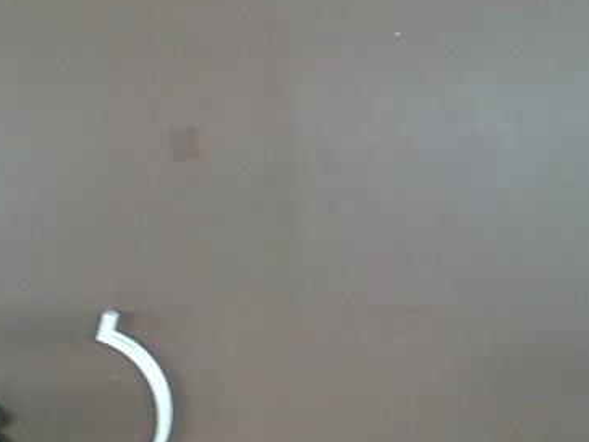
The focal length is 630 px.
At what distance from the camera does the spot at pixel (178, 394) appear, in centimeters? 56.8 cm.
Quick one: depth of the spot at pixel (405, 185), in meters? 0.579 m.
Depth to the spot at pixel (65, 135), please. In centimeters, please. 55.4 cm.
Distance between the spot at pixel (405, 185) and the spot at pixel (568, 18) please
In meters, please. 0.207 m.
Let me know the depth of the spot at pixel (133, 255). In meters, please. 0.562 m.
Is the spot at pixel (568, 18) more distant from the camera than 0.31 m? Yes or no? Yes.
